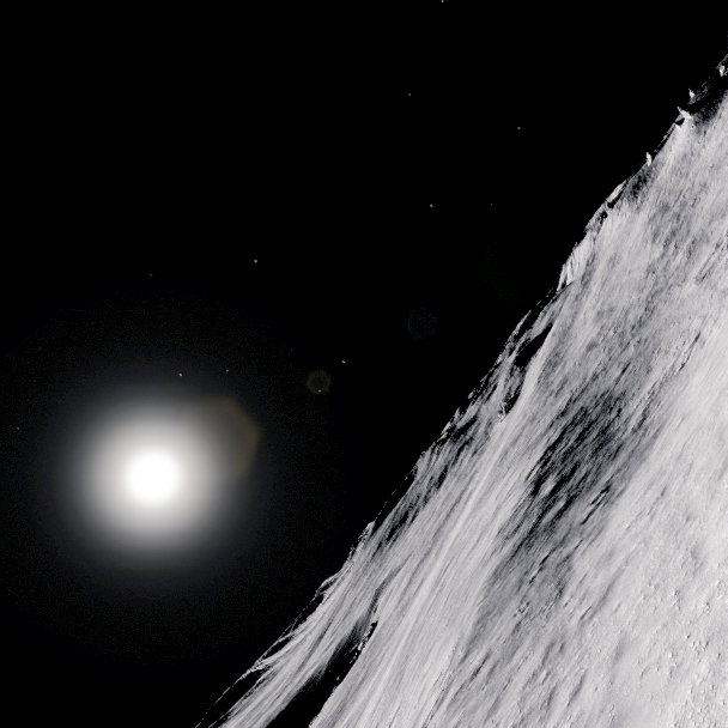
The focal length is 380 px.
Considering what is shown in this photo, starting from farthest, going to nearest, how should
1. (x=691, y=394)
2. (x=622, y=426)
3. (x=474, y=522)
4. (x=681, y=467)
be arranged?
(x=474, y=522)
(x=622, y=426)
(x=691, y=394)
(x=681, y=467)

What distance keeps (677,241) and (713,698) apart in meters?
53.5

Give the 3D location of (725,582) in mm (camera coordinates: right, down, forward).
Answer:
(5055, 3045, 5408)

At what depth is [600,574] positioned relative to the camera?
395 inches

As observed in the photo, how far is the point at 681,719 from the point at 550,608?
25.3 feet

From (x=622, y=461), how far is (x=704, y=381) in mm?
4447

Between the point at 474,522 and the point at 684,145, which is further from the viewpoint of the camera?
the point at 684,145

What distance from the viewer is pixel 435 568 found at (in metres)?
57.2

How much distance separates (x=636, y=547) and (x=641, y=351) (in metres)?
25.1

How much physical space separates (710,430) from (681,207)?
5580 centimetres

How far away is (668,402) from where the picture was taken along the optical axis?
54.4ft

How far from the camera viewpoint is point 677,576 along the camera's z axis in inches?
264

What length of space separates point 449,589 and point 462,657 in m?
13.7

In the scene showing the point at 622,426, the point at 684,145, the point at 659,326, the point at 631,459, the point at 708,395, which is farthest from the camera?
the point at 684,145

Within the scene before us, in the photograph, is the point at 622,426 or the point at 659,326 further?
the point at 659,326

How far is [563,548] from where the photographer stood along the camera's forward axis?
1417cm

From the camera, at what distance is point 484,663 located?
12741 millimetres

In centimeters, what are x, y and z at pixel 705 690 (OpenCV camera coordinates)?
(389, 370, 442)

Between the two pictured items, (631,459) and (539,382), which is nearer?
(631,459)

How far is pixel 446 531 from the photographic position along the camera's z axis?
80.3 meters

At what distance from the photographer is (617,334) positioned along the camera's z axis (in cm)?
4173

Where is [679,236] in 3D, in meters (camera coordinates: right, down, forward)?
(36.21, -14.61, 43.54)

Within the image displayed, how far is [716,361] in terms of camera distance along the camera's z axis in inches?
557
